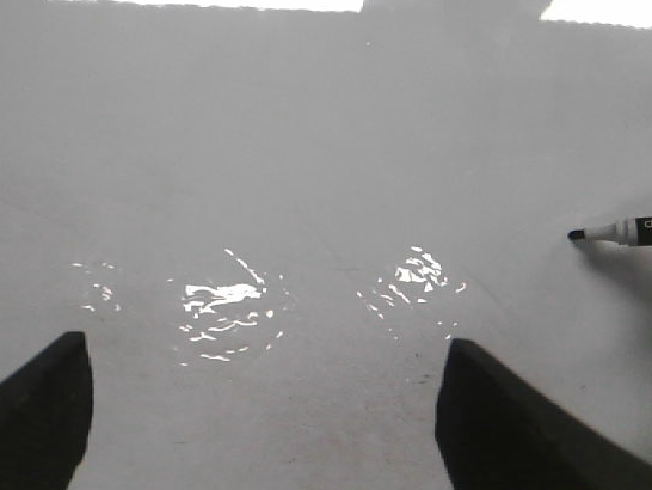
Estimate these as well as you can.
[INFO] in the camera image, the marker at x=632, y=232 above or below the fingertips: Above.
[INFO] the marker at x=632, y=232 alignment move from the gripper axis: Right 18.3 cm and down 4.3 cm.
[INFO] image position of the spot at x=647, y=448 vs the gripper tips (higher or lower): Lower.
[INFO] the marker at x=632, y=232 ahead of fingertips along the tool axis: 17.4 cm.
